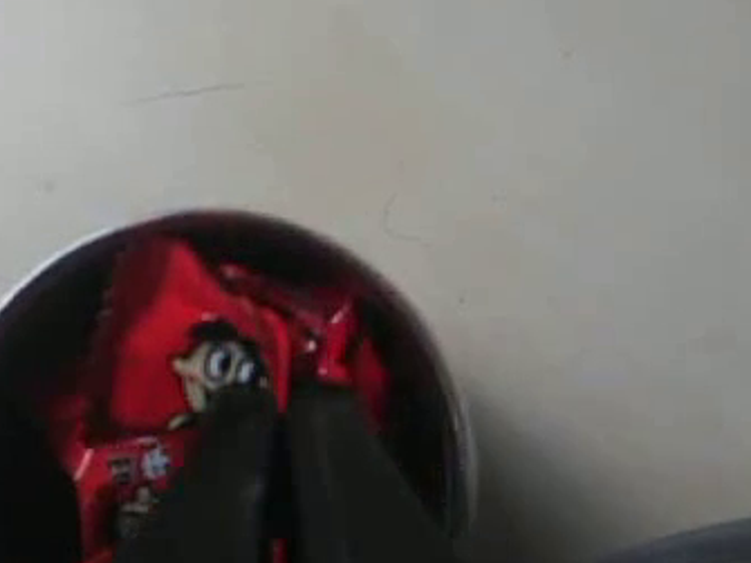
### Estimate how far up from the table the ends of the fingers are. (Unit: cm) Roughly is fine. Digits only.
9

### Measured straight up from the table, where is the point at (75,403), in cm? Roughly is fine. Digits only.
7

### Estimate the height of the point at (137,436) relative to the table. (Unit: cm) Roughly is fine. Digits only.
7

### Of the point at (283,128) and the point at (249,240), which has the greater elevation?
point at (249,240)

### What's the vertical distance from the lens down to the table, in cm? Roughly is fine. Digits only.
21

